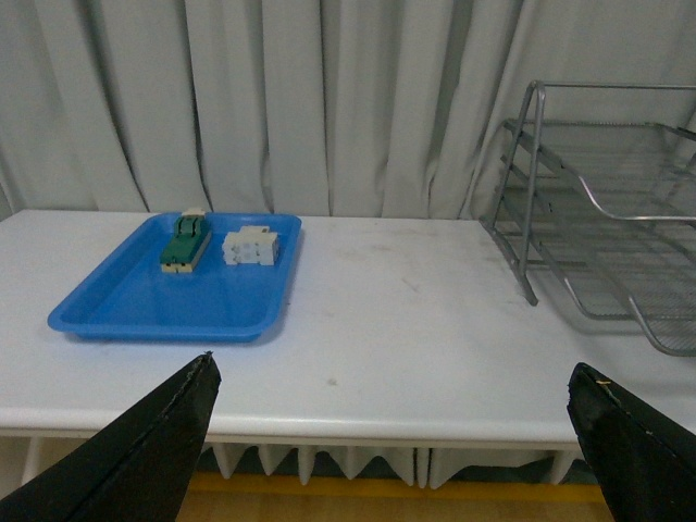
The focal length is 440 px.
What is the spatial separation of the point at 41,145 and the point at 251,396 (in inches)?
24.28

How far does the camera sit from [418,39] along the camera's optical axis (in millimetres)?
599

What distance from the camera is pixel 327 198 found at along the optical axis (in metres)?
0.751

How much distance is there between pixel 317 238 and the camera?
72.6cm

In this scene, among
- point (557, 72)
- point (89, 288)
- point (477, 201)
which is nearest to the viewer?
point (89, 288)

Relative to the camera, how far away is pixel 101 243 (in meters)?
0.700

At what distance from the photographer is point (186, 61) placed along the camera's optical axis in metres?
0.640

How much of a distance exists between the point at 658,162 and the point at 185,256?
737 millimetres

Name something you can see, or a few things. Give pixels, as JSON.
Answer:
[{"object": "rack", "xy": [609, 218]}]

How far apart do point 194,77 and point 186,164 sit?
0.140 meters

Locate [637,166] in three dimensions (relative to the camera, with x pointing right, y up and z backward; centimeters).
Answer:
(45.7, 15.8, -67.7)

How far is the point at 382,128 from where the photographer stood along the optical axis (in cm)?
69.0

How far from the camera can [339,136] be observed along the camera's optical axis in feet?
2.228

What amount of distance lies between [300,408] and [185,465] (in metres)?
0.348

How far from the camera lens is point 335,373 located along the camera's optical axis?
461 mm

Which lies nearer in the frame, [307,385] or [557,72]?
[307,385]

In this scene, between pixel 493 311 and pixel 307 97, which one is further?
pixel 307 97

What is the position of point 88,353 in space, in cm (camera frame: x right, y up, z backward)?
(-29.0, -9.7, -48.3)
